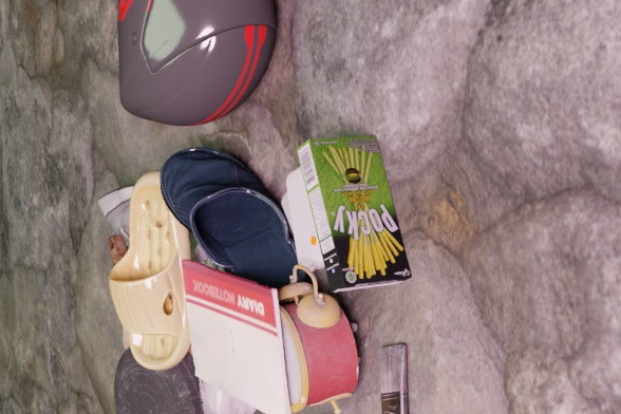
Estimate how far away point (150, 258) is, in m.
1.200
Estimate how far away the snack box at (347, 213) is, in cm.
95.0
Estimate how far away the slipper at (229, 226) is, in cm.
112.8
